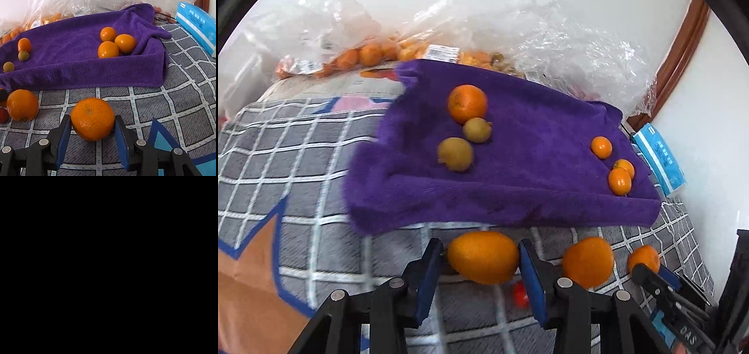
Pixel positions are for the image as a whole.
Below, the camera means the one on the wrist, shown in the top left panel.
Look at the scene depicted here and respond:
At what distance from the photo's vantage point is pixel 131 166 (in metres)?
0.065

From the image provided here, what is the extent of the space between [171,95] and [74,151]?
0.124 m

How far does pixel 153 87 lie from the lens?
0.505ft

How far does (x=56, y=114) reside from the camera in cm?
14.1

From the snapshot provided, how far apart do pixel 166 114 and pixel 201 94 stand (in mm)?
52

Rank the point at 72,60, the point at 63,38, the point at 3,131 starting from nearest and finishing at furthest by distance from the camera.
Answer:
the point at 3,131 < the point at 72,60 < the point at 63,38

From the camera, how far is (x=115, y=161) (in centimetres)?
10.3

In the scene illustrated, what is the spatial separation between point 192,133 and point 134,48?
5.69 inches

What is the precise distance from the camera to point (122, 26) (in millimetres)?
257

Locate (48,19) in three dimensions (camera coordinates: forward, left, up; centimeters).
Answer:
(32.4, 18.0, 21.6)

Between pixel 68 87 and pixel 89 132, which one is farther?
pixel 68 87

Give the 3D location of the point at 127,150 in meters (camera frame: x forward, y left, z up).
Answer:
(0.073, -0.013, -0.040)

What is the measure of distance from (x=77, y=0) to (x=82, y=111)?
327mm

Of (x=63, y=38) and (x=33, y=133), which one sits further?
(x=63, y=38)

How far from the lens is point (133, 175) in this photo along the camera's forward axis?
91 millimetres

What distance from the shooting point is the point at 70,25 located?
0.944 ft

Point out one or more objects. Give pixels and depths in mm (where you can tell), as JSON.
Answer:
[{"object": "dimpled mandarin", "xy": [92, 119], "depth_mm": 103}, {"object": "blue tissue pack", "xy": [203, 26]}]

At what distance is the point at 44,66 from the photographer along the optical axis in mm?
150
